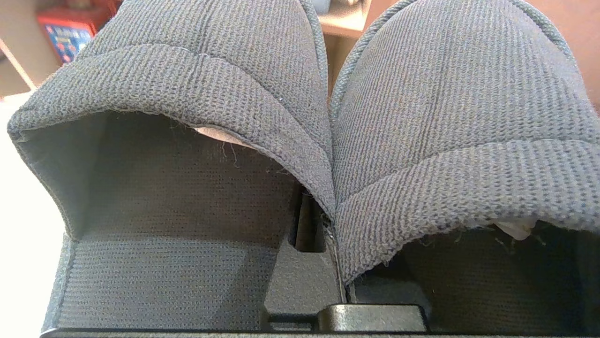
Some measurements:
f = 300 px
Point <44, 70> lies at roughly 79.4 centimetres from the camera.
